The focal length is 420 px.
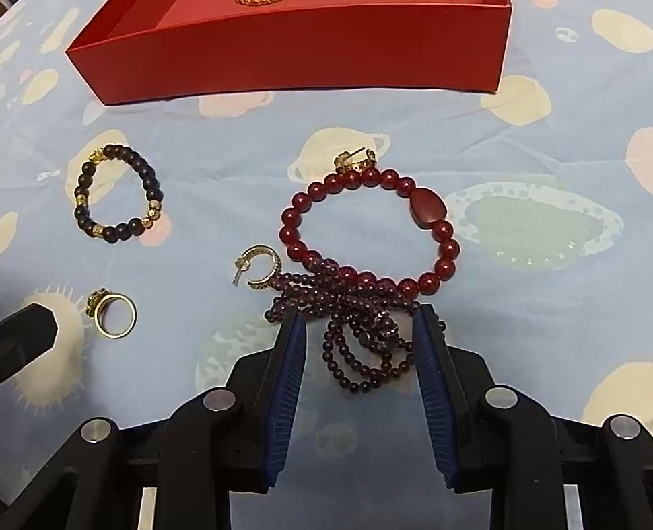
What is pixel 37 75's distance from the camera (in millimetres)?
290

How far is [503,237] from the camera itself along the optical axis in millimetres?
146

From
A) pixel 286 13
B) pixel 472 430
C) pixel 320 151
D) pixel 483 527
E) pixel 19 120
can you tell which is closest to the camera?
pixel 472 430

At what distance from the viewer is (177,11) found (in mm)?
264

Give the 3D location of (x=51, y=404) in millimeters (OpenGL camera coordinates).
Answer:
(-131, -70, -160)

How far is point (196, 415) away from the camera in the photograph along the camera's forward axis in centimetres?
7.7

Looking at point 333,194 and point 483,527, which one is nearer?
point 483,527

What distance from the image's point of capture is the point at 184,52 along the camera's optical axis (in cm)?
18.0

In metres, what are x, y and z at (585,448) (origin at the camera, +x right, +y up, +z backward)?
(0.048, -0.037, -0.063)

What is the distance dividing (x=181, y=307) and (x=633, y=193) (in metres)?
0.195

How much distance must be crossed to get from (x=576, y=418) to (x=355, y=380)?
0.078 metres

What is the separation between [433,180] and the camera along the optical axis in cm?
16.2

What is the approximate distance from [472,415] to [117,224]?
0.600 feet

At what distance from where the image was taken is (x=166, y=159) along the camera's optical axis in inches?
7.87

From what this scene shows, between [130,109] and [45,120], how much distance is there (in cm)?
9.8

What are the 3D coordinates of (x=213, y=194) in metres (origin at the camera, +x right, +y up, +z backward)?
(-0.052, 0.031, -0.183)

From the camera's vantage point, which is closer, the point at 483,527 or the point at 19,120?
the point at 483,527

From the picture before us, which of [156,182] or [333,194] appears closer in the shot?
[333,194]

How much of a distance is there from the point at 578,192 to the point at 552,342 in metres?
0.063

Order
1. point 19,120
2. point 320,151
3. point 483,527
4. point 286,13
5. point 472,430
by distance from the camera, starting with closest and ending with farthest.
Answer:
1. point 472,430
2. point 483,527
3. point 286,13
4. point 320,151
5. point 19,120

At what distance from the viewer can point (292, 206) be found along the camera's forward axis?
0.172m

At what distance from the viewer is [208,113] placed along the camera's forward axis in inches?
8.10

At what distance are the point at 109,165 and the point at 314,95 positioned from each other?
12.1 cm
